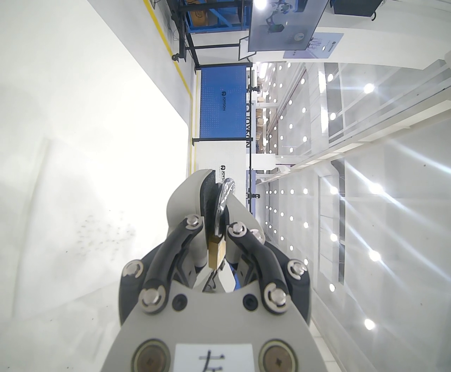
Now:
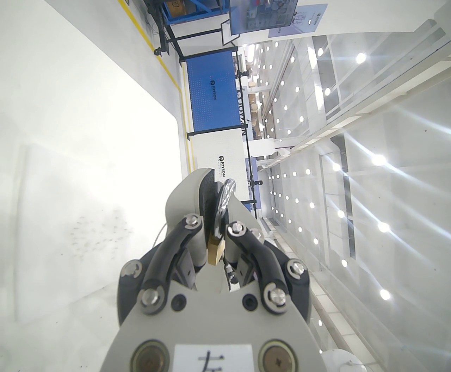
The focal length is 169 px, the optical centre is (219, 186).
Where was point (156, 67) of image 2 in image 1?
[172, 72]
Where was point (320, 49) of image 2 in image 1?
[330, 75]
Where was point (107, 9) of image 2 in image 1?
[133, 10]
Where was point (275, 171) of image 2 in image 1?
[273, 186]
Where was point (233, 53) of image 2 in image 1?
[247, 68]
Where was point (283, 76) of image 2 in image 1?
[292, 96]
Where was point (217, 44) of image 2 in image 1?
[233, 58]
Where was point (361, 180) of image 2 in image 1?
[357, 206]
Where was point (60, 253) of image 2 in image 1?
[65, 251]
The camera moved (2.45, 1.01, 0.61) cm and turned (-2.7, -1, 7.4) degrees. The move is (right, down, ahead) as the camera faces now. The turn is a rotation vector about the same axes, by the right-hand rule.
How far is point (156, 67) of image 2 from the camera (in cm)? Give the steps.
Same point in image 1: (172, 72)
Lens distortion: small
Without the rotation = (172, 72) rotated by (2.7, 1, -7.4) degrees = (158, 68)
Parallax in x = 158 - 156 = 2 px, too small to triangulate
Depth ≈ 205.7 cm
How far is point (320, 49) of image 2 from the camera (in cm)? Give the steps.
Same point in image 1: (330, 75)
Lens distortion: too large to triangulate
Depth ≈ 470.3 cm
